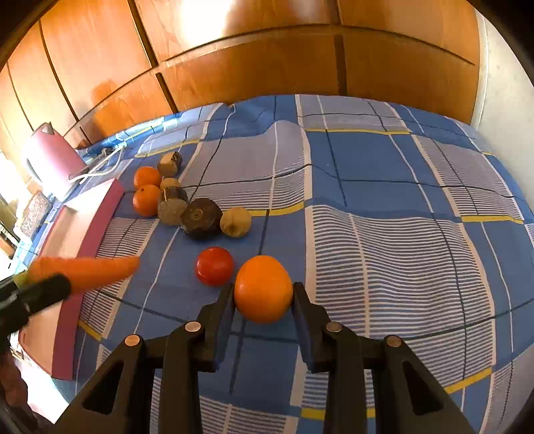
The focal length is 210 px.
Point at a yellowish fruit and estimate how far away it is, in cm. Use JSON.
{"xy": [236, 220], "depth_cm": 16.8}
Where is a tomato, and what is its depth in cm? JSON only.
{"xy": [214, 268], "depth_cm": 14.0}
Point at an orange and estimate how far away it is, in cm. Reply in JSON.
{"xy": [264, 288], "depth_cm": 10.1}
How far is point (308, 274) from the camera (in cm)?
14.0
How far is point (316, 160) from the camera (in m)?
0.20
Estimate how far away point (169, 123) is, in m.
0.41
